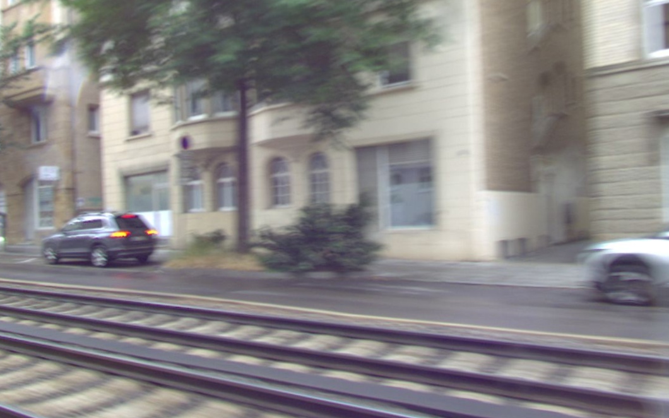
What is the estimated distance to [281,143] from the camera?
20322mm

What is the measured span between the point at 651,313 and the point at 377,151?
33.7 ft

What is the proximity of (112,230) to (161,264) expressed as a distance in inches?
81.1

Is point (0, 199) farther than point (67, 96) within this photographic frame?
Yes

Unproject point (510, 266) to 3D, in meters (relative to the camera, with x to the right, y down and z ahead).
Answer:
(4.36, 1.40, 15.96)

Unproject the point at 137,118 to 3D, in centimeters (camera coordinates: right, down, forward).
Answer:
(-809, -361, 2538)

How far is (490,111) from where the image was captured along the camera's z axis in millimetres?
17985

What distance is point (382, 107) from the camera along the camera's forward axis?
18.6 metres

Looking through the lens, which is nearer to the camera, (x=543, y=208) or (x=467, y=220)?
(x=467, y=220)

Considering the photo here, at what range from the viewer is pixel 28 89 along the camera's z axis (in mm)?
28414

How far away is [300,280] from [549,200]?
11.1 meters

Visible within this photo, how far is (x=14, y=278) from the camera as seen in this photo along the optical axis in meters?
16.3

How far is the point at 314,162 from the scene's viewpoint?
20.4 m

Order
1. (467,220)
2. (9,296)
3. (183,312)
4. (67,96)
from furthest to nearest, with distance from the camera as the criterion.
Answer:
(67,96)
(467,220)
(9,296)
(183,312)

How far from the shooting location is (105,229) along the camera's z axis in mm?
18789

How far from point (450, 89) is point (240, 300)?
912cm

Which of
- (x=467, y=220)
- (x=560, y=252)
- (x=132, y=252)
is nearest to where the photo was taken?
(x=467, y=220)

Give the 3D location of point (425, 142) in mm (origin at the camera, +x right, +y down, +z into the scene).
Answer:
(2561, -1842, 18070)

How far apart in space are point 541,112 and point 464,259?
830cm

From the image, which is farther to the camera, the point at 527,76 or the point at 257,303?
the point at 527,76

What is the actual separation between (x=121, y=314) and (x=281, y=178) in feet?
40.9

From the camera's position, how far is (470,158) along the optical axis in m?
17.1

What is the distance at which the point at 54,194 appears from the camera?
93.0 feet
